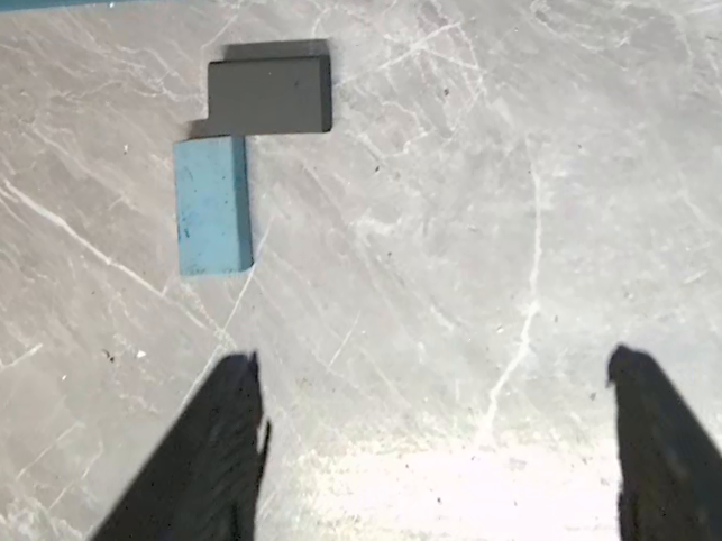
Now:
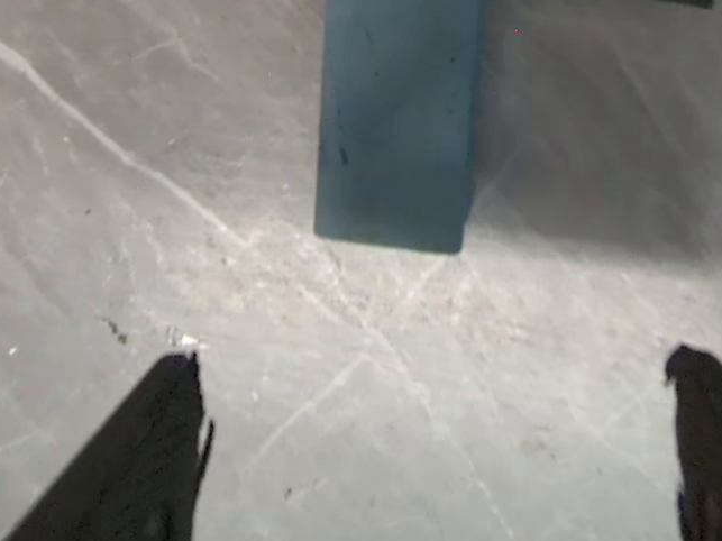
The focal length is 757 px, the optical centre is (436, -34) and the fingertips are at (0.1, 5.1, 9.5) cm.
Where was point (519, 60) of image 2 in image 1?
[265, 175]
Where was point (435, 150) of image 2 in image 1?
[224, 224]
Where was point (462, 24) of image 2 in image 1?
[226, 161]
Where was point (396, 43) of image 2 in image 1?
[202, 176]
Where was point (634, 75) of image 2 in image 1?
[313, 172]
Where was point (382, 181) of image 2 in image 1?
[203, 244]
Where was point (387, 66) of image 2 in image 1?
[199, 188]
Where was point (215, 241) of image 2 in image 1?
[148, 296]
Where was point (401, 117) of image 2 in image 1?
[207, 210]
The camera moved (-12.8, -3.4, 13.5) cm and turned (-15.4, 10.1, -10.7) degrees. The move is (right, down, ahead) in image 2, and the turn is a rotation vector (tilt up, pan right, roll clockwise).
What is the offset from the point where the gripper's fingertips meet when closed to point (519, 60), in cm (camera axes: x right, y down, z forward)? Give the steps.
Match in image 1: (265, 175)
Lens distortion: small
Corrected for the turn = (265, 175) rotated by (15.4, -10.1, 10.7) degrees = (107, -76)
Disparity in x = 107 - 519 = -412 px
Pixels from centre = 107 - 436 = -329 px
Depth = (focal length * move right - pixels from centre * move ahead) / disparity = (757 * (-12.8) - (-329) * 13.5) / (-412) = (-9689.6 - (-4441.5)) / (-412) = -5248.1 / (-412) = 12.7 cm
Right of the camera = (x - centre x) * depth / focal length = (519 - 436) * 12.7 / 757 = 1.4 cm
Down from the camera = (y - centre y) * depth / focal length = (60 - (-34)) * 12.7 / 757 = 1.6 cm
Offset = (right, down, depth) - fingertips = (1.4, 1.6, 12.7) - (0.1, 5.1, 9.5) = (1.3, -3.5, 3.2) cm
Between the fingers? no
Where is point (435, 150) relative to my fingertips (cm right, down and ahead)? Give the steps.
Match in image 1: (224, 224)
Lens distortion: small
Corrected for the turn = (224, 224) rotated by (15.4, -10.1, 10.7) degrees = (58, -35)
Disparity in x = 58 - 435 = -377 px
Pixels from centre = 58 - 436 = -378 px
Depth = (focal length * move right - pixels from centre * move ahead) / disparity = (757 * (-12.8) - (-378) * 13.5) / (-377) = (-9689.6 - (-5103)) / (-377) = -4586.6 / (-377) = 12.2 cm
Right of the camera: about 0.0 cm
Down from the camera: about 2.8 cm
Offset = (right, down, depth) - fingertips = (0.0, 2.8, 12.2) - (0.1, 5.1, 9.5) = (-0.1, -2.3, 2.7) cm
Between the fingers? no
